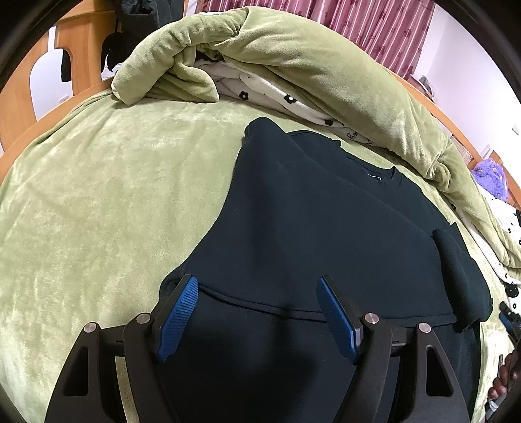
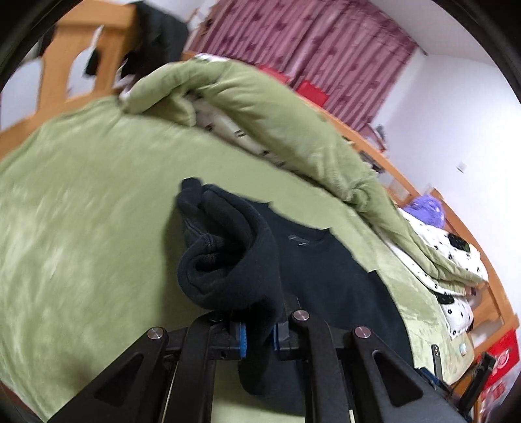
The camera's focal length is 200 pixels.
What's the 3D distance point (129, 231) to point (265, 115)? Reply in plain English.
The Euclidean distance from point (129, 231) to point (265, 115) measures 48.9 cm.
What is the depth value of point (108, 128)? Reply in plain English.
The estimated depth of point (108, 128) from the camera is 36.9 cm.
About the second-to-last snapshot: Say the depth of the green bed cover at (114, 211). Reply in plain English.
The green bed cover at (114, 211) lies at roughly 17.5 cm from the camera.
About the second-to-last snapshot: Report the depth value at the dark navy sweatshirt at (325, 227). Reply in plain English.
Along the camera's viewing axis, the dark navy sweatshirt at (325, 227) is 20.8 cm out.
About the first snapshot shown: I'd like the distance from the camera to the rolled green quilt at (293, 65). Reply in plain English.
The depth of the rolled green quilt at (293, 65) is 28.9 cm.
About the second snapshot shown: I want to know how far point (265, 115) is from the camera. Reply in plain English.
From the look of it, point (265, 115) is 53.0 cm from the camera.
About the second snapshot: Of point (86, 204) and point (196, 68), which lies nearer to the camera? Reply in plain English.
Of point (86, 204) and point (196, 68), nearest the camera position is point (86, 204).
